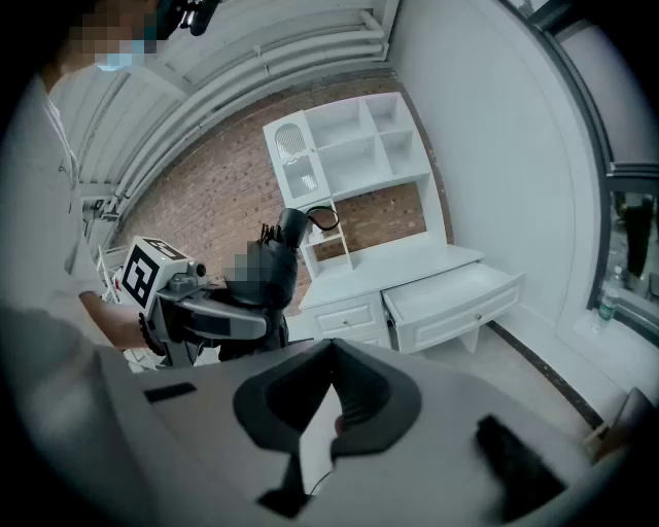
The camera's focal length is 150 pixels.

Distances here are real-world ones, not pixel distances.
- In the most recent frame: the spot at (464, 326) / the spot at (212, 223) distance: 203.8 cm
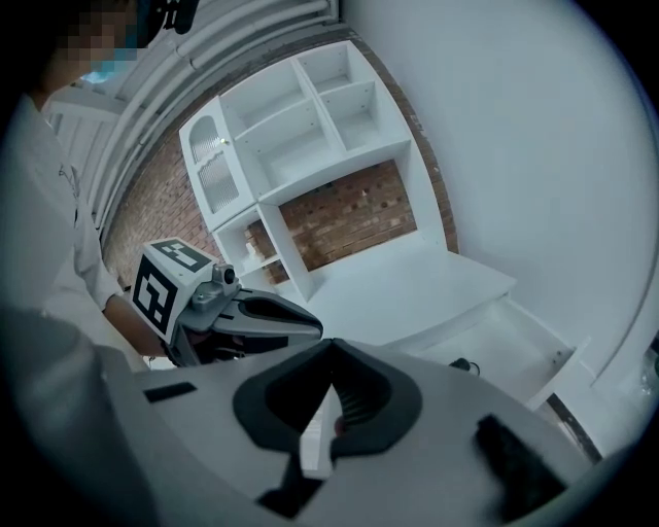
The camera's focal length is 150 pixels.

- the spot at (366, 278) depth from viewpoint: 72.0 cm
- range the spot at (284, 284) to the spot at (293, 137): 88.0 cm
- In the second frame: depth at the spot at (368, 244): 95.1 cm
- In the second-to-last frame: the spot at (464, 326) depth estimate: 44.2 cm
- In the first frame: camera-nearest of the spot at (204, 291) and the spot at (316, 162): the spot at (204, 291)
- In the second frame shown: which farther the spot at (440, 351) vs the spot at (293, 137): the spot at (293, 137)
